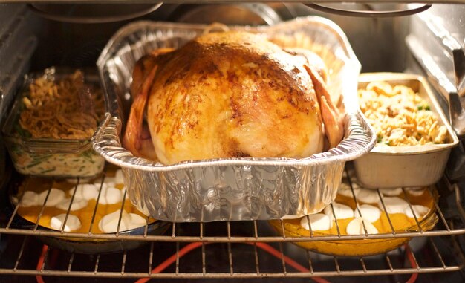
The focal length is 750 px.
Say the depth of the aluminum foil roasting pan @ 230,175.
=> Depth: 84 centimeters.
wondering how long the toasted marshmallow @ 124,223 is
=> Probably 6 centimeters.
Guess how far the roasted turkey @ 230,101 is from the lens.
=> The camera is 90 centimeters from the roasted turkey @ 230,101.
